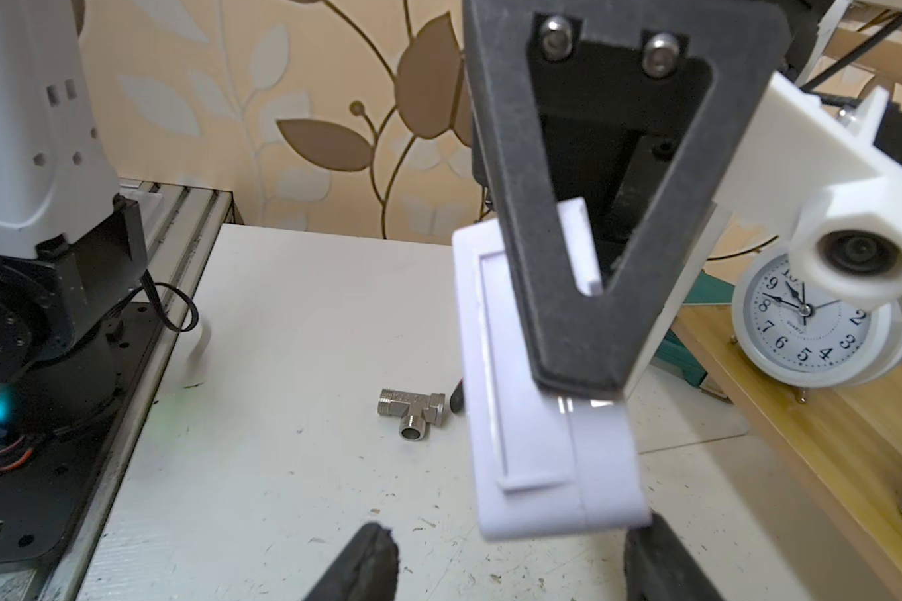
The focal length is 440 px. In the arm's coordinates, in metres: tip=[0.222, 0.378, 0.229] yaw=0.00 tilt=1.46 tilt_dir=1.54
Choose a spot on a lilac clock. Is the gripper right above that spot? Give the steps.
Lilac clock: pixel (538, 455)
Spot straight below the gripper: (507, 547)
Gap right in the picture ~ -0.003 m
Gap up in the picture ~ -0.003 m
Picture right, in the arm's axes = (cos(yaw), sin(yaw)) = (cos(0.00), sin(0.00)) = (1.000, 0.000)
Picture up, in the arm's axes = (-sin(yaw), cos(yaw)) = (0.000, 1.000)
Move = gap right * picture right + gap up * picture up = -0.003 * (1.000, 0.000) + (-0.003) * (0.000, 1.000) = (-0.003, -0.003) m
Target = tip + move = (0.222, 0.378) + (-0.003, -0.003) = (0.219, 0.375) m
Distance to move = sqrt((-0.003)**2 + (-0.003)**2) = 0.004 m
Lined up (within 0.02 m)? 0.004 < 0.02, so yes
